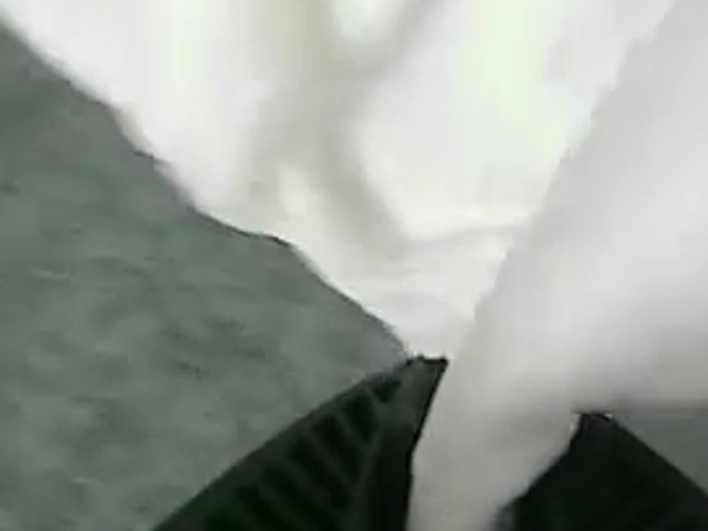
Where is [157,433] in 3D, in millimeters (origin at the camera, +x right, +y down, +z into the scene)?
(-37, 32, 236)

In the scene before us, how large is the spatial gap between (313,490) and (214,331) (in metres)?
0.12

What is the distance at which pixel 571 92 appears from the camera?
20.1 centimetres

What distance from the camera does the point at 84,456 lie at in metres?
0.24

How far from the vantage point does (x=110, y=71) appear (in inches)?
8.27

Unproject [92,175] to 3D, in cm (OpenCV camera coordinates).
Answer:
(-4.5, -1.6, 21.8)

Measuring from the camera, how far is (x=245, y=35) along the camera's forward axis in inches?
8.05

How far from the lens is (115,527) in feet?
0.80

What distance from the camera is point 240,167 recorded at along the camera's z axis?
0.697 feet

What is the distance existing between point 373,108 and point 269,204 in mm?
26

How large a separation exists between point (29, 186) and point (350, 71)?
6.1 centimetres

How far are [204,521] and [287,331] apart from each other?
0.12 m

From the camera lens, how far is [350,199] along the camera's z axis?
21.2 centimetres

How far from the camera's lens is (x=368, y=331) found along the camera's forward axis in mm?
223

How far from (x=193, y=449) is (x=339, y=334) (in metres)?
0.04

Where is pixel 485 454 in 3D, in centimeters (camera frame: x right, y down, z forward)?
(1.4, 2.0, 12.4)

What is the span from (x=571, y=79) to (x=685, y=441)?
0.08m

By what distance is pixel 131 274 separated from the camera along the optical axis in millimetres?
224
